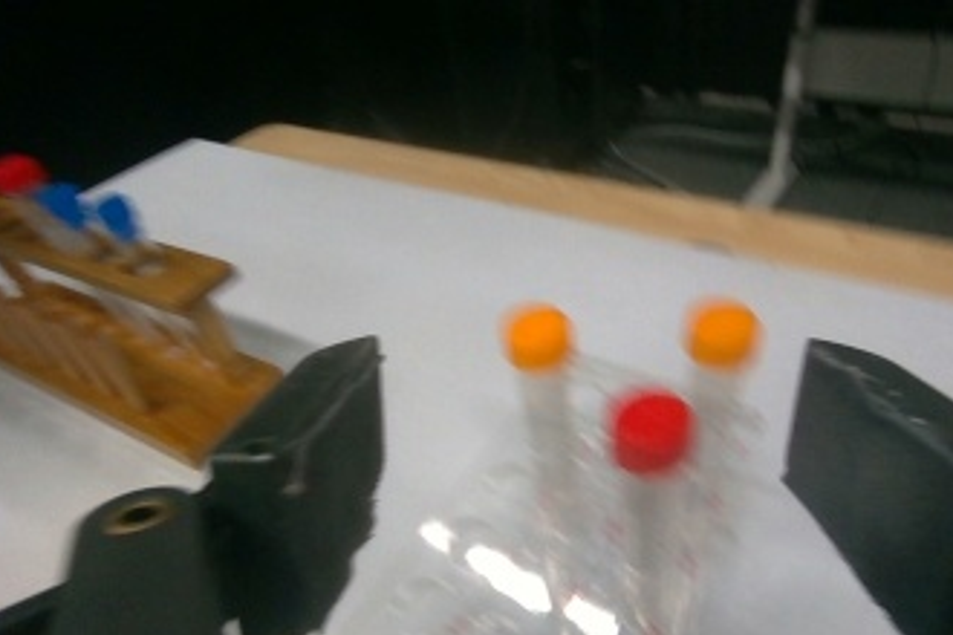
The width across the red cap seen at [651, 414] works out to 0.018 m.
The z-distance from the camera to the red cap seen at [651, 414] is 0.152 m.
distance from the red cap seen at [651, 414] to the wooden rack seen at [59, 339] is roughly 0.335 m
